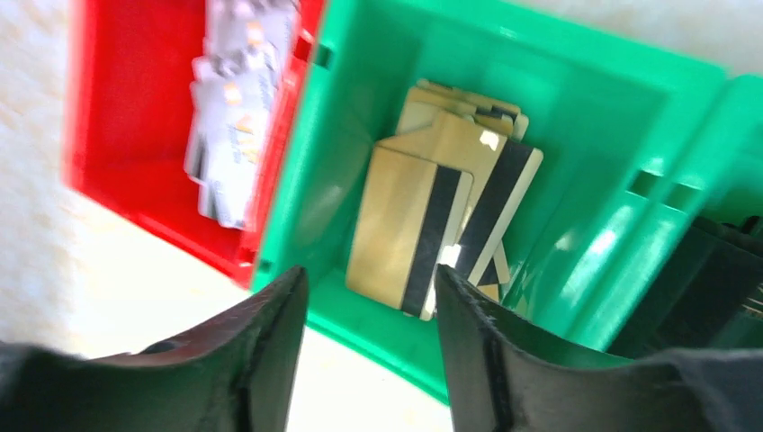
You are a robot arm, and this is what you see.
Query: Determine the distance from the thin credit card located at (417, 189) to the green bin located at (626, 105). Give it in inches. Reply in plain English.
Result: The green bin located at (626, 105) lies at a distance from the thin credit card located at (417, 189) of about 3.9in.
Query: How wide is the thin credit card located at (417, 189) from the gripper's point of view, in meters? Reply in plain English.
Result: Edge to edge, the thin credit card located at (417, 189) spans 0.050m.
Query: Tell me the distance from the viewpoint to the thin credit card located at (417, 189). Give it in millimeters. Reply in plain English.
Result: Looking through the camera, the thin credit card located at (417, 189) is about 199mm away.
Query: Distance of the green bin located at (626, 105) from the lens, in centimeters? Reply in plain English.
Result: The green bin located at (626, 105) has a depth from the camera of 12.5cm.
